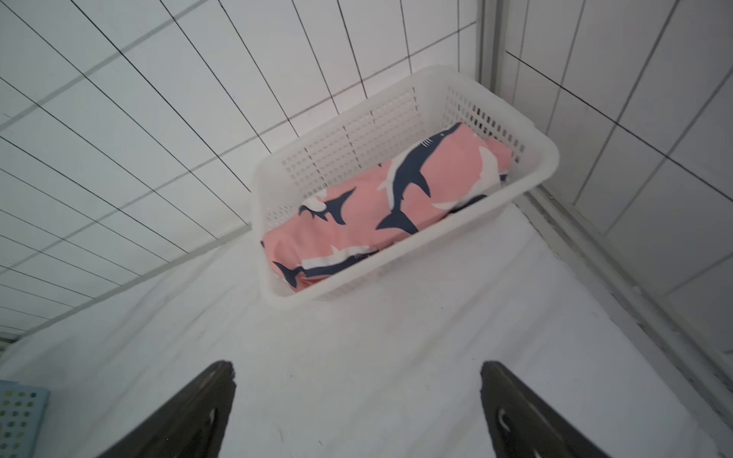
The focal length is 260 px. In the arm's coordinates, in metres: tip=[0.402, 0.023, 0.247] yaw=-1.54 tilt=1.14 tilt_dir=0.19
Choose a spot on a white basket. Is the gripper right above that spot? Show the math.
White basket: pixel (357, 134)
Where the gripper would land: (432, 415)
Offset right in the picture ~ -0.058 m
Offset up in the picture ~ 0.378 m
Picture right, in the arm's axes = (cos(yaw), sin(yaw)) = (cos(-1.54), sin(-1.54)) = (0.031, -1.000)
Picture up, in the arm's axes = (-sin(yaw), cos(yaw)) = (1.000, 0.031)
Move = offset right * picture right + offset up * picture up = -0.058 * (0.031, -1.000) + 0.378 * (1.000, 0.031) = (0.376, 0.070) m
New position = tip + move = (0.402, 0.023) + (0.376, 0.070) = (0.778, 0.093) m
Distance to move = sqrt(0.376**2 + 0.070**2) = 0.382 m
Lined up (within 0.02 m)? 0.382 >= 0.02, so no
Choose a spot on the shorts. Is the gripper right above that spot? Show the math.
Shorts: pixel (381, 198)
Where the gripper would land: (432, 415)
Offset right in the picture ~ -0.019 m
Offset up in the picture ~ 0.209 m
Picture right, in the arm's axes = (cos(yaw), sin(yaw)) = (cos(-1.54), sin(-1.54)) = (0.031, -1.000)
Picture up, in the arm's axes = (-sin(yaw), cos(yaw)) = (1.000, 0.031)
Move = offset right * picture right + offset up * picture up = -0.019 * (0.031, -1.000) + 0.209 * (1.000, 0.031) = (0.208, 0.025) m
New position = tip + move = (0.402, 0.023) + (0.208, 0.025) = (0.610, 0.048) m
Distance to move = sqrt(0.208**2 + 0.025**2) = 0.209 m
Lined up (within 0.02 m)? 0.209 >= 0.02, so no
